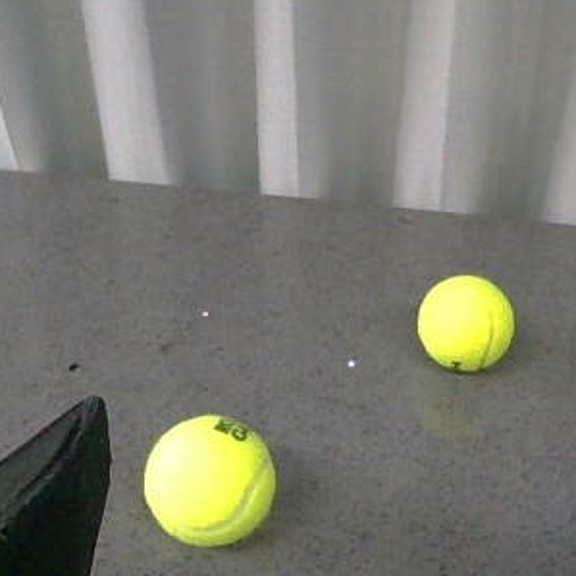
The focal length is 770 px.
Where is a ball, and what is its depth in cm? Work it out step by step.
Location: (212, 480)
Opposite edges: (152, 510), (268, 452)
Size in pixels = sqrt((268 - 152)^2 + (510 - 452)^2) = 130 px
Actual size: about 6.3 cm
Distance = focal length * actual size / size in pixels = 770 * 6.3 / 130 = 37.3 cm
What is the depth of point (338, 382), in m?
0.522
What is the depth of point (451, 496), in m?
0.440
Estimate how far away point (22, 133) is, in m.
0.754
